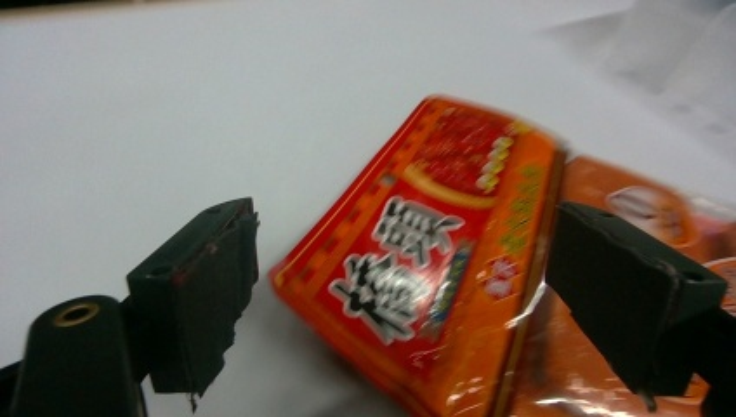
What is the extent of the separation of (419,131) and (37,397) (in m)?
0.187

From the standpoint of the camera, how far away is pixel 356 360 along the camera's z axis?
115mm

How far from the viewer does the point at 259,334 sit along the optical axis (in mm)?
132

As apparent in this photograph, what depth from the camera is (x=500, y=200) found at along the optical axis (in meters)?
0.171

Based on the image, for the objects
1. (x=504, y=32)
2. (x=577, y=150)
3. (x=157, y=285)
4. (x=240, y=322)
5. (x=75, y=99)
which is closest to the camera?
(x=157, y=285)

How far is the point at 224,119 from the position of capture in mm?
201

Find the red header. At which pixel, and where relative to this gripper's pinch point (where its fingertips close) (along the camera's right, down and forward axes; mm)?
(426, 252), offset (13, 11, 37)

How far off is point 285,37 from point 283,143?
11.1cm

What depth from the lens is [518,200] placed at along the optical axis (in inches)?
6.67

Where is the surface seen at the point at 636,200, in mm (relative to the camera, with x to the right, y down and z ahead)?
(123, -3, 170)

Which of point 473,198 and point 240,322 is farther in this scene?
point 473,198

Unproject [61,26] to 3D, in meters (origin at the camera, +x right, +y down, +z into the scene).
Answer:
(-0.190, -0.113, 0.233)

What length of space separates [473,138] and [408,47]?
0.113 m

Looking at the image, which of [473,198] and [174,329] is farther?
[473,198]

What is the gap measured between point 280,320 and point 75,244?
0.085 meters

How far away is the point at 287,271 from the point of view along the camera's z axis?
5.11 inches

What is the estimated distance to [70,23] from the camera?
0.237 metres

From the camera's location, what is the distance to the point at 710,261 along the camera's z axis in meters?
0.151
